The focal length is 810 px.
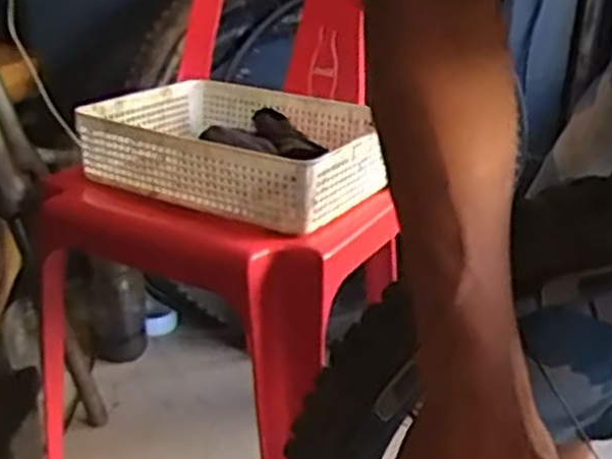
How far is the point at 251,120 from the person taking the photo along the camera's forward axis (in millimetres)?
1063

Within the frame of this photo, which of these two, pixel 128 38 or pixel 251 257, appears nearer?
pixel 251 257

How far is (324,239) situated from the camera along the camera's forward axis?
85.0cm

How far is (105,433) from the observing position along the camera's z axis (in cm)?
119.5

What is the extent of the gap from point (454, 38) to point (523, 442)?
217 millimetres

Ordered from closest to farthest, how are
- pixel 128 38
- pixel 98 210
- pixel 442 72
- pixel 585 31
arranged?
pixel 442 72 → pixel 98 210 → pixel 585 31 → pixel 128 38

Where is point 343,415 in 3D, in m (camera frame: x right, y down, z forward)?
(0.027, 0.135, 0.590)

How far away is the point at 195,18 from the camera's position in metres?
1.113

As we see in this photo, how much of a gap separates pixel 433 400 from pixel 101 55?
117.7cm

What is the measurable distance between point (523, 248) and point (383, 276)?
65.5 cm

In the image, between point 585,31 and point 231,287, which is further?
point 585,31

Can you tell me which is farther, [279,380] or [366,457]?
[279,380]

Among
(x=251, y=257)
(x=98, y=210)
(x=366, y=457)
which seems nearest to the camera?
(x=366, y=457)

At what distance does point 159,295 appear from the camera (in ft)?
4.743

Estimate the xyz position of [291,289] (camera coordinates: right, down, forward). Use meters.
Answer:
(-0.015, 0.061, 0.826)

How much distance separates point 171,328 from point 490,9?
1.120m

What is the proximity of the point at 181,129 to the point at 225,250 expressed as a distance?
350mm

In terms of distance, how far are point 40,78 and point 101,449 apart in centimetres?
59.5

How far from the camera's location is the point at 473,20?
43.6 cm

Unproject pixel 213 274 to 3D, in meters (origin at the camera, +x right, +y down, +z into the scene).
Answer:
(-0.093, 0.045, 0.816)

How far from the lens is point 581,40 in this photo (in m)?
1.290

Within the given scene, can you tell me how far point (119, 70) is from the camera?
4.987 feet

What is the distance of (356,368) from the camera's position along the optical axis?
0.577m
